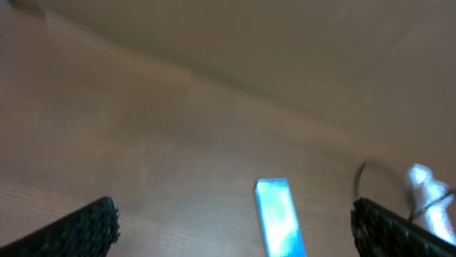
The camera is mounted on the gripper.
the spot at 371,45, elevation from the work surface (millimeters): 254
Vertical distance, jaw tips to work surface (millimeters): 345
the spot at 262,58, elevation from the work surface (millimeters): 134
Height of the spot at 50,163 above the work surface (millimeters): 0
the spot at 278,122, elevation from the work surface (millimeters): 0
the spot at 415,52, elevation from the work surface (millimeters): 275
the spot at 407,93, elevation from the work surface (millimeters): 187
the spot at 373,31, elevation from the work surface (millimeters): 279
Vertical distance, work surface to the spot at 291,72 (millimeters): 127
